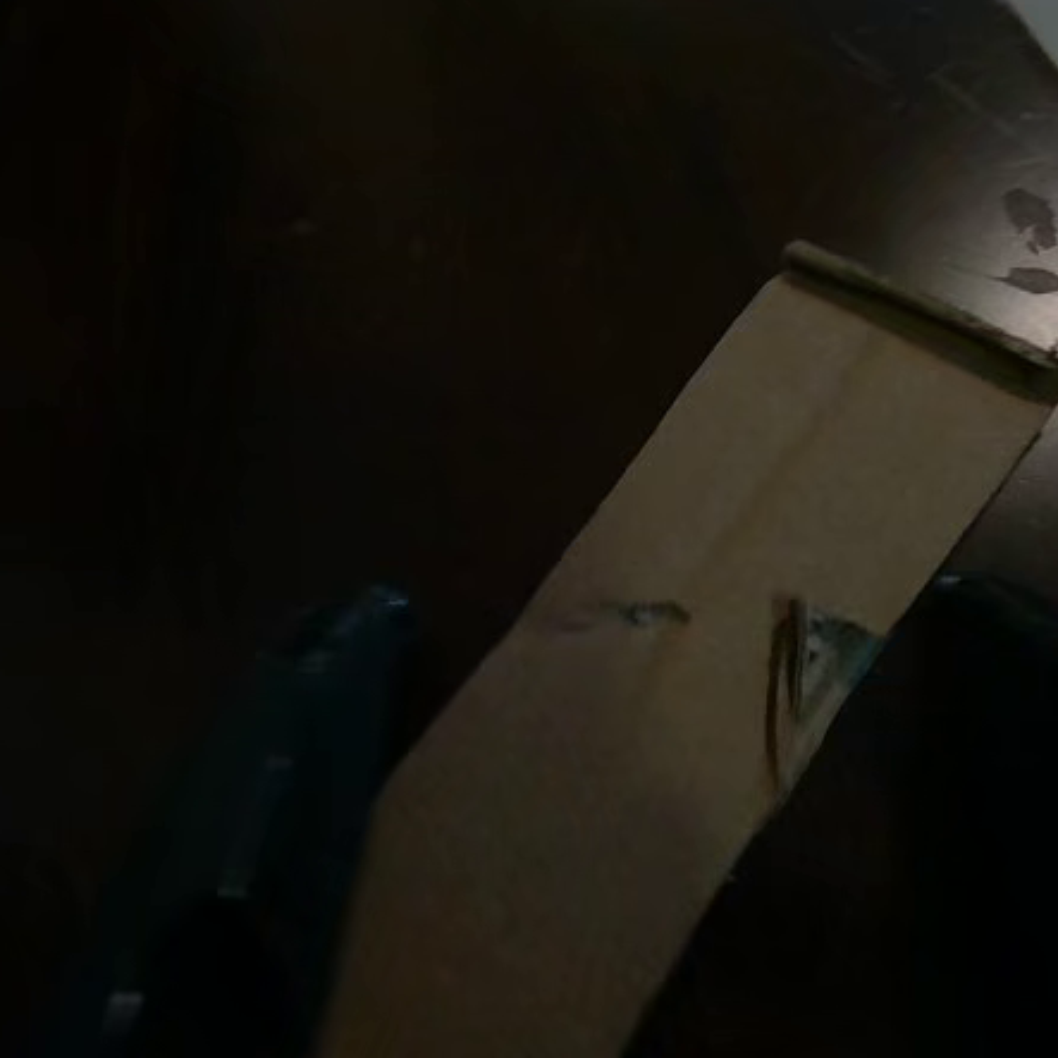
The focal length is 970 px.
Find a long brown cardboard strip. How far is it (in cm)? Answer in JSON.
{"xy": [564, 825], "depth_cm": 9.4}
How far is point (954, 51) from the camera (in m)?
0.140
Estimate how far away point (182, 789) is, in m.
0.069
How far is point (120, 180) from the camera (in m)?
0.146
